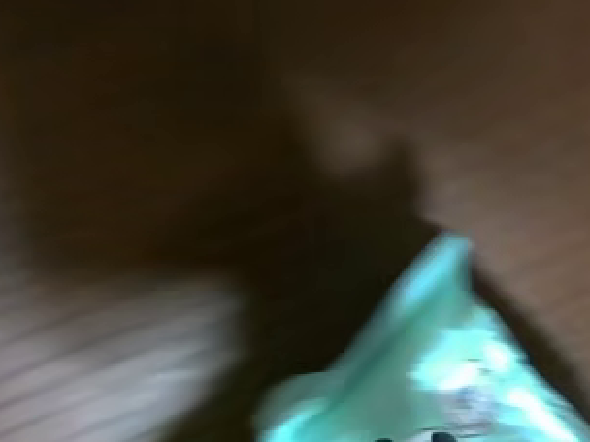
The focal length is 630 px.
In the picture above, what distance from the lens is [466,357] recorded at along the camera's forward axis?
119 millimetres

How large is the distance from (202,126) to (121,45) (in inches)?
0.69

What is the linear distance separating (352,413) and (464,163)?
0.053 meters

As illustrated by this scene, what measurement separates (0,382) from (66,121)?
48mm

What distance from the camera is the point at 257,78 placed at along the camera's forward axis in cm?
11.3

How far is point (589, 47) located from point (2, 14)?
10.2 cm

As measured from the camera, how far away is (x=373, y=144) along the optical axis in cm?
11.8

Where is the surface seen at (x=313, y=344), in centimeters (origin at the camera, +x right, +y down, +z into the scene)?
(0.4, 2.4, 12.5)

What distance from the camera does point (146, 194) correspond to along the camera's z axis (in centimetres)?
11.5

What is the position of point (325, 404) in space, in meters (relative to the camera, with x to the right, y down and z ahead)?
(0.006, 0.035, 0.119)

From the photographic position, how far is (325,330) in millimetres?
124

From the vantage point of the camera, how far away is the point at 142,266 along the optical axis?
4.63 inches

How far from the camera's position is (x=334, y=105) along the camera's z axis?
115mm

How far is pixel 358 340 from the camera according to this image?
126 mm

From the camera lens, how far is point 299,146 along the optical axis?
116 millimetres

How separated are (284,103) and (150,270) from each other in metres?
0.038

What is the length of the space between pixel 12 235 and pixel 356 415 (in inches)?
2.66

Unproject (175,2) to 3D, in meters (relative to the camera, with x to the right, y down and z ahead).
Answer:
(-0.019, -0.035, 0.109)
